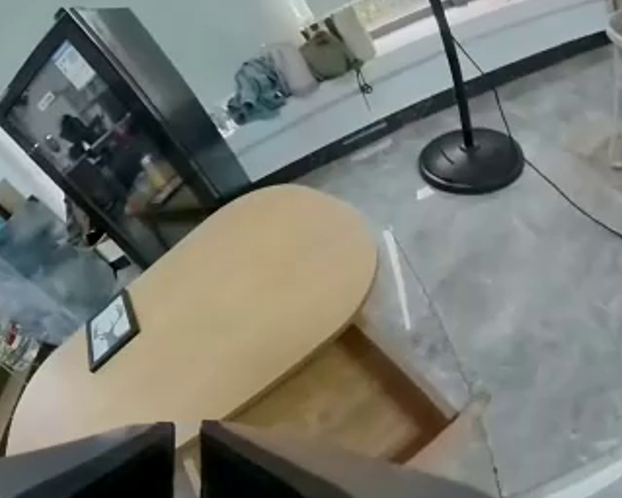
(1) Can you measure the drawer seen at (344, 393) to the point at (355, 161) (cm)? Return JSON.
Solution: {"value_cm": 127.0}
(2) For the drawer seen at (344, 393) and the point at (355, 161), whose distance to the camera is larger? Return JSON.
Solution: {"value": "point at (355, 161)"}
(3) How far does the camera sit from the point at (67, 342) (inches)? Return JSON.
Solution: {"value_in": 23.4}
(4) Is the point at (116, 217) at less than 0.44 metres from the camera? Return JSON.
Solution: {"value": false}
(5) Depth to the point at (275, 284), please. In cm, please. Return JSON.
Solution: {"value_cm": 49.7}
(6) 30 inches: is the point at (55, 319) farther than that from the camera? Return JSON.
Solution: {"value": true}
